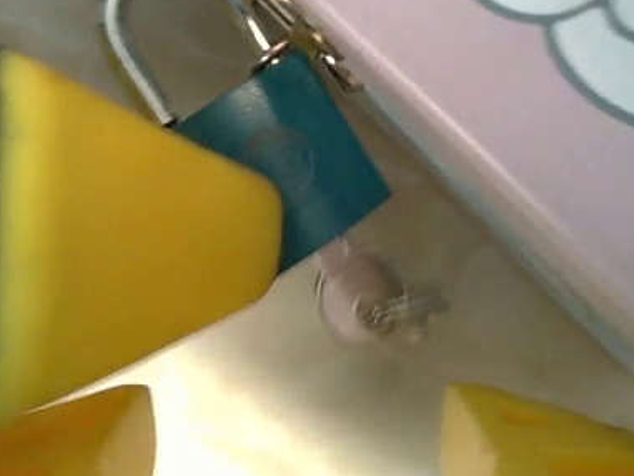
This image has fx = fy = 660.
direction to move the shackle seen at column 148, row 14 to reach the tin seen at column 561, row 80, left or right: right
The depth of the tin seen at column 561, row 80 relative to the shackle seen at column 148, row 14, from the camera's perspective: closer.
